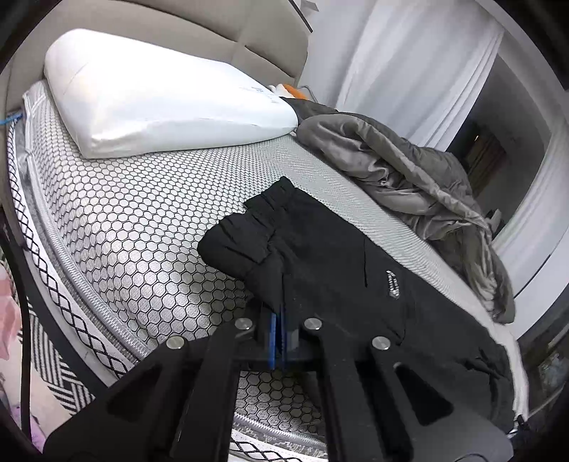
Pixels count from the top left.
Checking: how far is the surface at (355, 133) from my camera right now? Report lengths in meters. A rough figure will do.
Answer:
Approx. 0.67m
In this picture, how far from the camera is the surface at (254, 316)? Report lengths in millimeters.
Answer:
Approx. 89mm
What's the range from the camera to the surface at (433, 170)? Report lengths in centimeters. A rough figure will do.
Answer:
Approx. 61cm
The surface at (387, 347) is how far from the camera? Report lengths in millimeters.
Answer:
Approx. 65mm
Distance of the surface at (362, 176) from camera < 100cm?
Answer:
Yes
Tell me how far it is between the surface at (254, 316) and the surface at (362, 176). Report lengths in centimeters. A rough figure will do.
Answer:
Approx. 75cm
